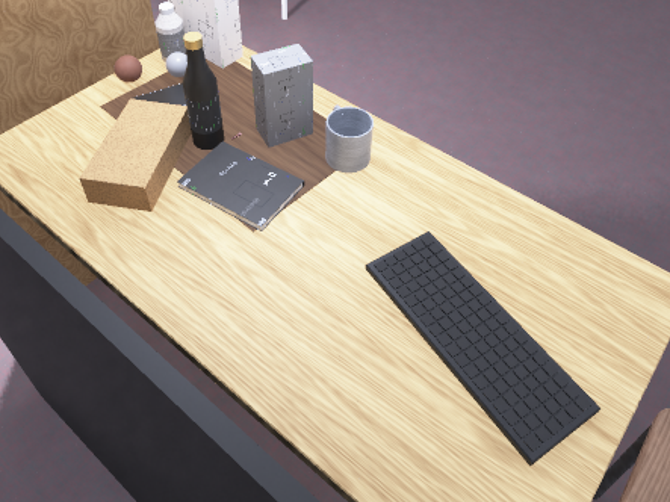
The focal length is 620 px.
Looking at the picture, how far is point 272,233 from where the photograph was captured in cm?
103.5

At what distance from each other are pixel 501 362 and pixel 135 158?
2.207ft

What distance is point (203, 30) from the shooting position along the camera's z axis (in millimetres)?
1264

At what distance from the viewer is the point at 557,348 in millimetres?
922

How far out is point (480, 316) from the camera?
36.63 inches

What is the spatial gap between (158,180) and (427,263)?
1.565 ft

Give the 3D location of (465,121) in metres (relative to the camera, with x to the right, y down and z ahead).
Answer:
(0.530, -0.530, 2.483)

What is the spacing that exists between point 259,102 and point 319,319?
0.42 meters

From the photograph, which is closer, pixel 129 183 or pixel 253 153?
pixel 129 183

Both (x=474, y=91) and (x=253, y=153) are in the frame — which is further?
(x=474, y=91)

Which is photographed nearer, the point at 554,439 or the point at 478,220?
the point at 554,439

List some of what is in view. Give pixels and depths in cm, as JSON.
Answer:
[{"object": "bottle", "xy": [170, 30], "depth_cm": 124.7}, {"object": "mug", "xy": [348, 148], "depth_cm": 107.5}, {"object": "box", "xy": [204, 0], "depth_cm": 119.4}]

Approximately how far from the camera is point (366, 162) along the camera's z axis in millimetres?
1126

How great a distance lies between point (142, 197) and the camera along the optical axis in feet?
3.36

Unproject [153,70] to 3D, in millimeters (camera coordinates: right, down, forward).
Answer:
(-397, -392, 1298)

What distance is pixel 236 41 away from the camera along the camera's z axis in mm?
1291

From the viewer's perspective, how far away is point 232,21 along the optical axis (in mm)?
1246

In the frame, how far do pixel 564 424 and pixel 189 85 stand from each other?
77.3cm
